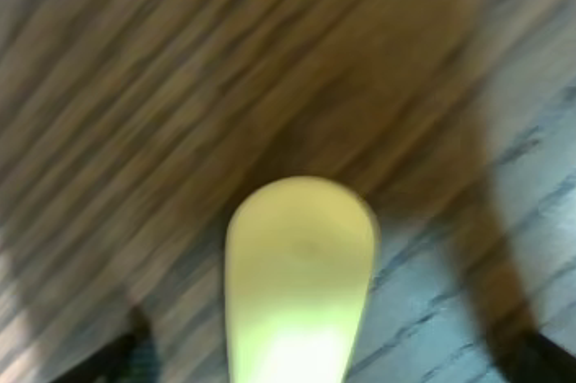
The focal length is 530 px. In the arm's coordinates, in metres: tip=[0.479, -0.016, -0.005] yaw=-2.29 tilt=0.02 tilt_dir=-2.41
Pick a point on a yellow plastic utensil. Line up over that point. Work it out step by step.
Yellow plastic utensil: pixel (299, 303)
Where the gripper would land: (323, 363)
Offset right in the picture ≈ -0.004 m
Offset up in the picture ≈ 0.018 m
Picture right, in the arm's axes = (cos(yaw), sin(yaw)) = (cos(-2.29), sin(-2.29)) = (-0.659, -0.752)
Picture up, in the arm's axes = (-sin(yaw), cos(yaw)) = (0.752, -0.659)
Move = offset right × picture right + offset up × picture up = -0.004 × (-0.659, -0.752) + 0.018 × (0.752, -0.659) = (0.016, -0.009) m
Goal = tip + move = (0.479, -0.016) + (0.016, -0.009) = (0.495, -0.025) m
Length of the move = √(0.016² + (-0.009)²) = 0.018 m
Already lined up (within 0.02 m)? 0.018 < 0.02, so yes
